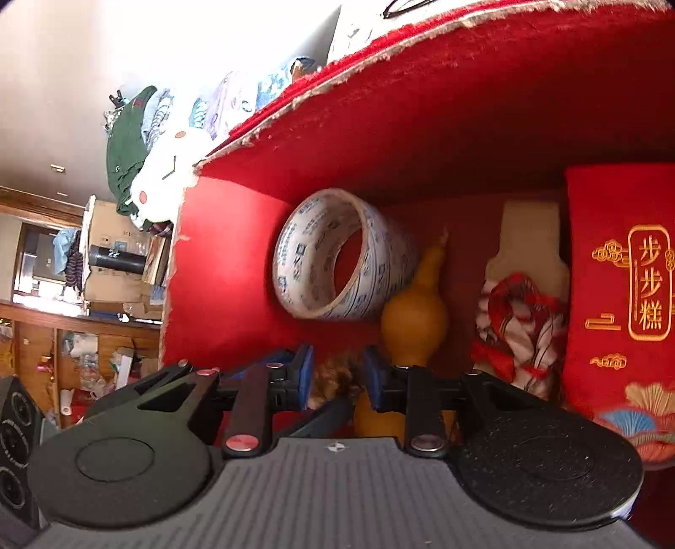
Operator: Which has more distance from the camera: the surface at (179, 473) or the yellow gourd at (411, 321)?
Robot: the yellow gourd at (411, 321)
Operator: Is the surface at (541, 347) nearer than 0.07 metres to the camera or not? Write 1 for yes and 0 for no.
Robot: 0
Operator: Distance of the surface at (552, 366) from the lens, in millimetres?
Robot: 107 millimetres
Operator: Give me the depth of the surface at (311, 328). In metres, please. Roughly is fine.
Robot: 0.26 metres
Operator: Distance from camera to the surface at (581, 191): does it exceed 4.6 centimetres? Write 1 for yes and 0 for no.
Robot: 1
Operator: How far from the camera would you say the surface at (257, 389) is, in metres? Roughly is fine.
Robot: 0.08 metres
